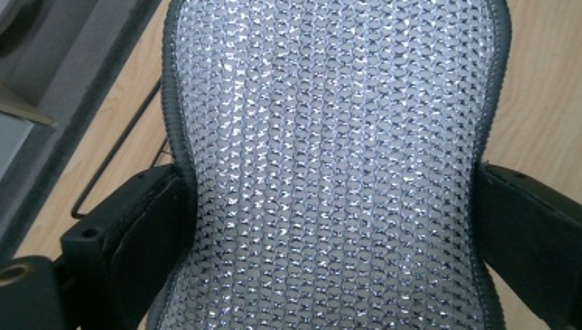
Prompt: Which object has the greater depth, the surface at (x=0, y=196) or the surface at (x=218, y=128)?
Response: surface at (x=0, y=196)

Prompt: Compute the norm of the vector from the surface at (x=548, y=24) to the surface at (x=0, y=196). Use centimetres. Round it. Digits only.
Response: 161

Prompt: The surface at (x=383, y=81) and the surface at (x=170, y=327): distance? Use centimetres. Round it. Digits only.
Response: 8

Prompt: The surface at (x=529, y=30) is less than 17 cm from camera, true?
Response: no

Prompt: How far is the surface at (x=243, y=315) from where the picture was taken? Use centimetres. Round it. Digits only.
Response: 8

